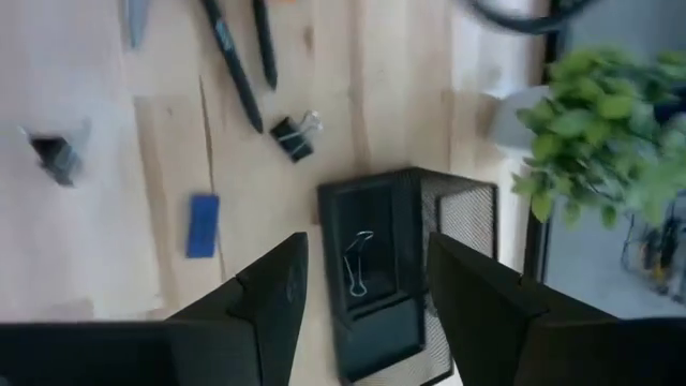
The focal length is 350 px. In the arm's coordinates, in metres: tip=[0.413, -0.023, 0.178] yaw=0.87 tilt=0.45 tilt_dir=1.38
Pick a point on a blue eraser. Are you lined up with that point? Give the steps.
Blue eraser: at (202, 224)
Going straight down, the gripper lands at: (264, 184)
Error right in the image ≈ -0.048 m
Error up in the image ≈ -0.027 m
Image right, in the arm's axes = (cos(yaw), sin(yaw)) = (cos(0.87), sin(0.87)) = (0.645, 0.764)
Image up, in the arm's axes = (-sin(yaw), cos(yaw)) = (-0.764, 0.645)
Move = error right × image right + error up × image up = -0.048 × (0.645, 0.764) + (-0.027) × (-0.764, 0.645) = (-0.010, -0.054) m
New position = tip + move = (0.413, -0.023) + (-0.010, -0.054) = (0.403, -0.077) m
Length of the move = √((-0.010)² + (-0.054)²) = 0.055 m
Lined up (within 0.02 m)? 0.055 ≥ 0.02, so no
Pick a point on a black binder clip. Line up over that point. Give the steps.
Black binder clip: at (292, 136)
Going straight down, the gripper lands at: (264, 184)
Error right in the image ≈ 0.022 m
Error up in the image ≈ 0.038 m
Image right, in the arm's axes = (cos(yaw), sin(yaw)) = (cos(0.87), sin(0.87)) = (0.645, 0.764)
Image up, in the arm's axes = (-sin(yaw), cos(yaw)) = (-0.764, 0.645)
Move = error right × image right + error up × image up = 0.022 × (0.645, 0.764) + 0.038 × (-0.764, 0.645) = (-0.015, 0.041) m
New position = tip + move = (0.413, -0.023) + (-0.015, 0.041) = (0.398, 0.018) m
Length of the move = √((-0.015)² + 0.041²) = 0.044 m
Lined up before the move (within 0.02 m)? 0.044 ≥ 0.02, so no
